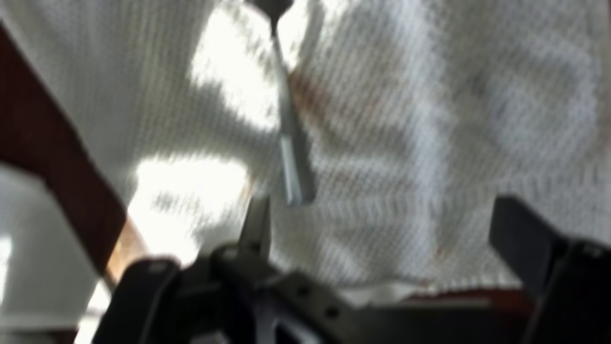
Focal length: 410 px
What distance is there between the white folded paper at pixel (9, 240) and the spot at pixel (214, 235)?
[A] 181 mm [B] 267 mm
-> A
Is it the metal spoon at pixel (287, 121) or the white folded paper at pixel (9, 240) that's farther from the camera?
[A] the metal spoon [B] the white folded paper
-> B
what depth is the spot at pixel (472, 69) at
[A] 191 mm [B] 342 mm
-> A
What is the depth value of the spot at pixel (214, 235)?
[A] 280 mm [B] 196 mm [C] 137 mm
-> A
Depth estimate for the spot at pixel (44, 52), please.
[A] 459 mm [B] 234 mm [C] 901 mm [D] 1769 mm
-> B
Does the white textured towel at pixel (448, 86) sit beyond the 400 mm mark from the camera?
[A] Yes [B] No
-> B
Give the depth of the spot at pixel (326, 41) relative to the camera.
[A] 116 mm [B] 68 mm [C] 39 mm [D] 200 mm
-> D
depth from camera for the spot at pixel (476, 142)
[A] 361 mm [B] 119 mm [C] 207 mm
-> C
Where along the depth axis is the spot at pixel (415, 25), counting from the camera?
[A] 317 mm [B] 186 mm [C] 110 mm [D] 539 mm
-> B
